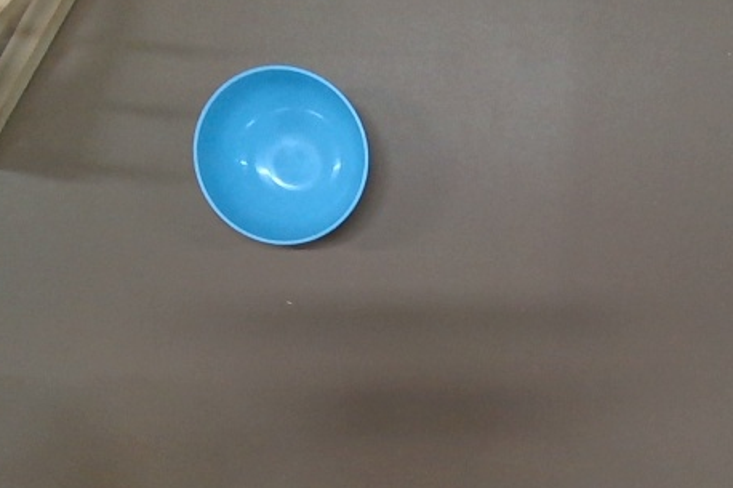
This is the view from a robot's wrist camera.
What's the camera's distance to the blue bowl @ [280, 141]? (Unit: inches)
I'd say 20.2 inches.
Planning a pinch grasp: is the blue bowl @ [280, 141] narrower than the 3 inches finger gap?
No
